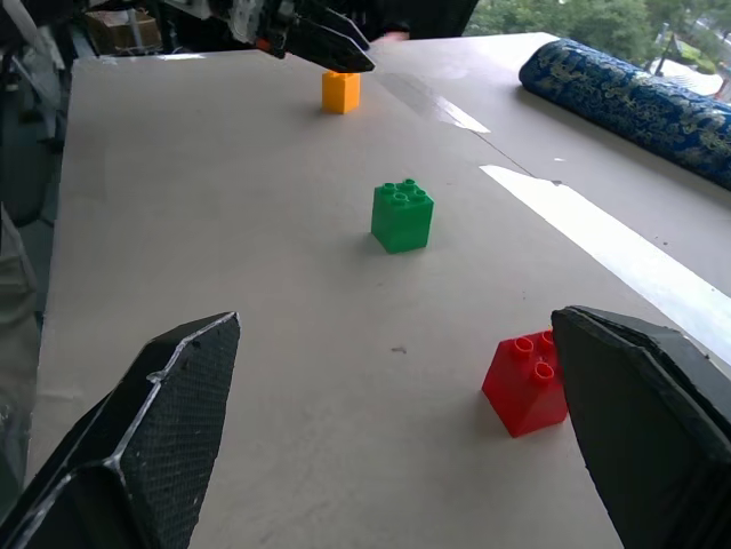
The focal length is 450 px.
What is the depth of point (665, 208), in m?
0.388
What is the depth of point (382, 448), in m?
0.202
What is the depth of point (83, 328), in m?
0.240
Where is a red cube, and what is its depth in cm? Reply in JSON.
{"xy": [523, 380], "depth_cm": 19.3}
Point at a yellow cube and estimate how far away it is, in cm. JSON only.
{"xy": [340, 88], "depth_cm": 47.5}
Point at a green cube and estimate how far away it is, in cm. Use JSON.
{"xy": [402, 206], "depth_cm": 28.9}
